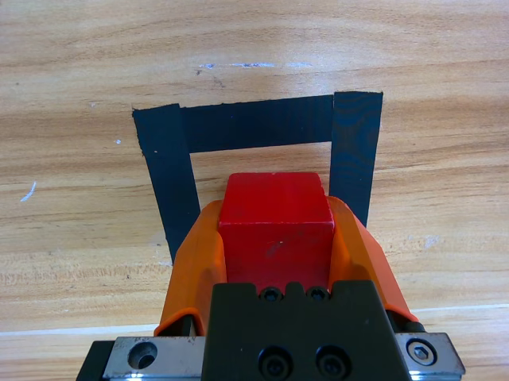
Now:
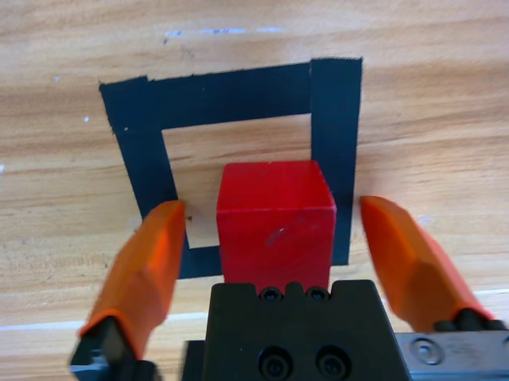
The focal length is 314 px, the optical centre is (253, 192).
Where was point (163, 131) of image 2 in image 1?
[191, 154]
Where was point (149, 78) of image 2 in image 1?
[181, 106]
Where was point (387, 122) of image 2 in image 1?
[403, 151]
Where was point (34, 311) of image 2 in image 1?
[55, 317]
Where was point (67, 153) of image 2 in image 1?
[97, 172]
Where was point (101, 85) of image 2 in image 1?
[134, 111]
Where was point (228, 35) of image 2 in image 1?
[258, 68]
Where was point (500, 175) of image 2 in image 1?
[506, 200]
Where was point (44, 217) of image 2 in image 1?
[72, 230]
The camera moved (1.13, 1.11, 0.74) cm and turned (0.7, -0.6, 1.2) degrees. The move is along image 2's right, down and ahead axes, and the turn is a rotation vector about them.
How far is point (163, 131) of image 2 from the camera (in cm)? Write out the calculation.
In image 1: (191, 154)
Lens distortion: small
Corrected for the turn = (191, 154) rotated by (-0.7, 0.6, -1.2) degrees = (194, 159)
Parallax in x = 194 - 163 = 31 px
Pixels from centre = 194 - 253 = -59 px
Depth = (focal length * move right - pixels from centre * move ahead) / parallax = (314 * 1.13 - (-59) * 0.74) / 31 = (354.82 - (-43.66)) / 31 = 398.48 / 31 = 12.9 cm
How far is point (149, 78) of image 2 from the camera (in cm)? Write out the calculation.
In image 1: (181, 106)
Lens distortion: small
Corrected for the turn = (181, 106) rotated by (-0.7, 0.6, -1.2) degrees = (183, 112)
Parallax in x = 183 - 149 = 34 px
Pixels from centre = 183 - 253 = -70 px
Depth = (focal length * move right - pixels from centre * move ahead) / parallax = (314 * 1.13 - (-70) * 0.74) / 34 = (354.82 - (-51.8)) / 34 = 406.62 / 34 = 12.0 cm
